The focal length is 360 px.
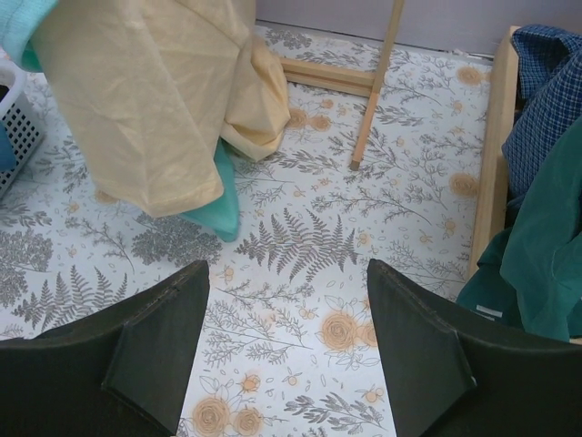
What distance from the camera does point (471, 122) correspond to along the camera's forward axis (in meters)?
0.531

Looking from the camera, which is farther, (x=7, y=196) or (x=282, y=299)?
(x=7, y=196)

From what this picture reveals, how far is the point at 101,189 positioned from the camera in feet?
1.027

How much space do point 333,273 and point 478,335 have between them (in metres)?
0.379

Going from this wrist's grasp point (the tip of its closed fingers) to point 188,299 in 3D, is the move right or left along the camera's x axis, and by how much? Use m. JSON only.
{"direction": "left", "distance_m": 0.033}

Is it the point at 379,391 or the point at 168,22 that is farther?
the point at 379,391

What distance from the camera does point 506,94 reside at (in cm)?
48.6

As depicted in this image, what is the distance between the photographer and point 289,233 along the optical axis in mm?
471

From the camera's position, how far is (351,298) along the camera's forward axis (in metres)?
0.437

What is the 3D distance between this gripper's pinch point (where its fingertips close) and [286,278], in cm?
30.4

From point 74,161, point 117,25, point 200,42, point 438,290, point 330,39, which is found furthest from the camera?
point 330,39

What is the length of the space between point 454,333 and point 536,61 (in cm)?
60.6

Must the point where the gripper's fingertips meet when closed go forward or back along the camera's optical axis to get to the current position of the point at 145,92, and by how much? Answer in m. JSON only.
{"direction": "forward", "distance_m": 0.079}

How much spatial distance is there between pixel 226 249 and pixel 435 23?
487 mm

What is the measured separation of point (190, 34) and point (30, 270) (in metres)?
0.383

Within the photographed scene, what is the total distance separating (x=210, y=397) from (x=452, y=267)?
0.329 metres

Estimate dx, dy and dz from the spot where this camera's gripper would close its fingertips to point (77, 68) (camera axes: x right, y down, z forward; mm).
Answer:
(-126, -111, 61)

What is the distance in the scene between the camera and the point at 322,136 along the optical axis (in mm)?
529

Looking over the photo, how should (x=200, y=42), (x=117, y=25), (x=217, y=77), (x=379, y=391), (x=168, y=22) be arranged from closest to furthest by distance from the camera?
1. (x=117, y=25)
2. (x=168, y=22)
3. (x=200, y=42)
4. (x=217, y=77)
5. (x=379, y=391)

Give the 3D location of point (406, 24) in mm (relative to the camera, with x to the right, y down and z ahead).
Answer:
(190, -326, 582)

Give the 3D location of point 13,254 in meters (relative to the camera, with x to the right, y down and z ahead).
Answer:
(-0.370, 0.042, 0.470)

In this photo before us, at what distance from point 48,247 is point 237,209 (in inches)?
10.23

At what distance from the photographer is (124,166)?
0.275 meters

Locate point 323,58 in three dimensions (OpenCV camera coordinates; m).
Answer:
(0.053, -0.271, 0.590)

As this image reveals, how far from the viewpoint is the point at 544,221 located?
0.237 metres

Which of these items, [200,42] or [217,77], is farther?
[217,77]

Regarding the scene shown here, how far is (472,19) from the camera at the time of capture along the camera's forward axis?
54.9cm
